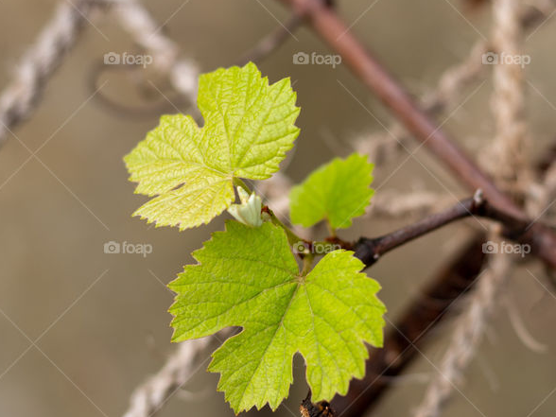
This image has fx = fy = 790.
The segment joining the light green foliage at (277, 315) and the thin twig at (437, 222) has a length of 2 inches.
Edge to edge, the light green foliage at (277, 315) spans 2 inches.
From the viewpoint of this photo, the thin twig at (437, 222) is 8 inches away.
